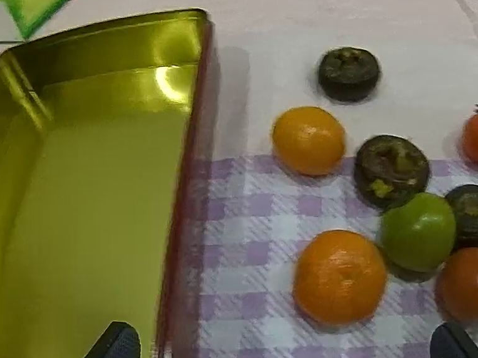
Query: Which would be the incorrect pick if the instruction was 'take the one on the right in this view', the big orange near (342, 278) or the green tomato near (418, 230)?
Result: The big orange.
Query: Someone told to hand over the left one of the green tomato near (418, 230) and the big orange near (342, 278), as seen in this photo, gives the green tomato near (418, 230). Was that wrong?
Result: Yes.
